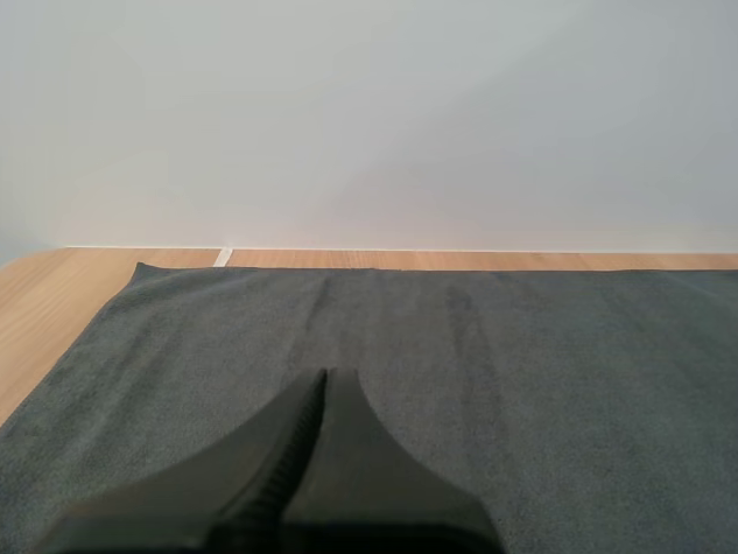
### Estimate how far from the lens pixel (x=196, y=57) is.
39.1 cm.

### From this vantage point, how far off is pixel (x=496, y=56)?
39.0 cm or so.

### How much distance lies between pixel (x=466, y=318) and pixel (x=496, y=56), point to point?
Around 23.1 cm, point to point.

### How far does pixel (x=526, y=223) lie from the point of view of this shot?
I'd say 47.9 cm.

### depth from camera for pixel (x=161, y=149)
Around 43.5 cm.

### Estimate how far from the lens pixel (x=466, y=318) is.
About 38.8 cm.

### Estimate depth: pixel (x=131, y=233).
About 48.4 cm.

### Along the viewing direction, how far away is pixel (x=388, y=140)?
Approximately 43.1 cm.

